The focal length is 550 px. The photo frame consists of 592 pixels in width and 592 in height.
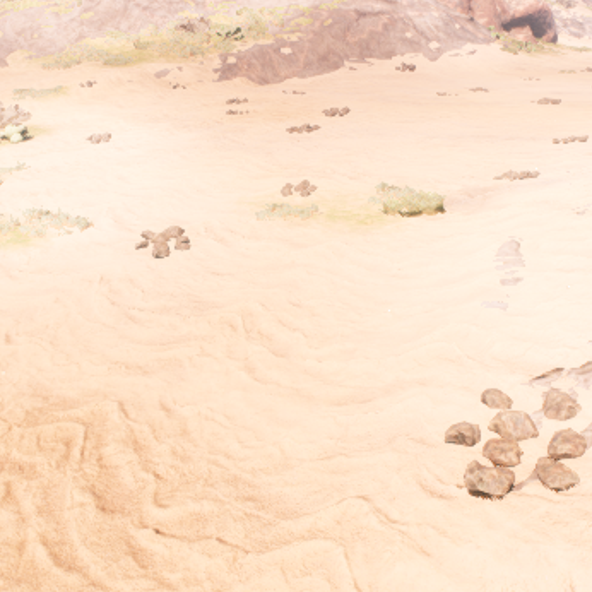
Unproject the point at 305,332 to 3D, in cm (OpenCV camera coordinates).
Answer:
(4, 24, 353)

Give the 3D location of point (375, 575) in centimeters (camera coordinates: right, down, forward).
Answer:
(26, 97, 194)

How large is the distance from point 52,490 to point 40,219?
157 inches

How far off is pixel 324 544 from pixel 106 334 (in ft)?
6.96

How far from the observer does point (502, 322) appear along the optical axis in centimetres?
318

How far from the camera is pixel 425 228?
522 centimetres

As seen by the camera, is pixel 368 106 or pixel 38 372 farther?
pixel 368 106

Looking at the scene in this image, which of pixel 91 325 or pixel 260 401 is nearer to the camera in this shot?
pixel 260 401

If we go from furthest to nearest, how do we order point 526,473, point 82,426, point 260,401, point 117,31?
point 117,31
point 260,401
point 82,426
point 526,473

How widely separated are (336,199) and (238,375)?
3.70m

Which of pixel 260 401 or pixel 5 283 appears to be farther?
pixel 5 283

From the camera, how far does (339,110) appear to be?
12647mm

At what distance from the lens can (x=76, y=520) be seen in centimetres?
216

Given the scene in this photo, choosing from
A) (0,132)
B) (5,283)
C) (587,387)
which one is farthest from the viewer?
(0,132)

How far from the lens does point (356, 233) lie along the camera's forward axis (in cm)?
532

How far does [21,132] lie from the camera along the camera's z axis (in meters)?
9.81

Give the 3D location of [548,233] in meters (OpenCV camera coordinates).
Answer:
(1.82, -0.46, 4.27)

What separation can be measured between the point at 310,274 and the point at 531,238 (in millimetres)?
1638

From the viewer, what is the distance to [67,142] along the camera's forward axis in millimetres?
9695

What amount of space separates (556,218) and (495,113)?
8410 millimetres

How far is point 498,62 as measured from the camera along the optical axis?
2177 centimetres

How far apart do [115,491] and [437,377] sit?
1656 millimetres

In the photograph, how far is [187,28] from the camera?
700 inches
